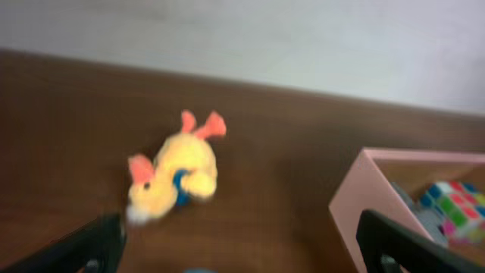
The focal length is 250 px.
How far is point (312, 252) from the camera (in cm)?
27.2
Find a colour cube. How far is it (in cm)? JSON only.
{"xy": [452, 197], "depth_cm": 29.7}
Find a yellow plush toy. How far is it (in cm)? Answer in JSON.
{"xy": [176, 179], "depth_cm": 27.0}
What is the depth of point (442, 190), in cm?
30.5
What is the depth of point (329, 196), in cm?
34.6
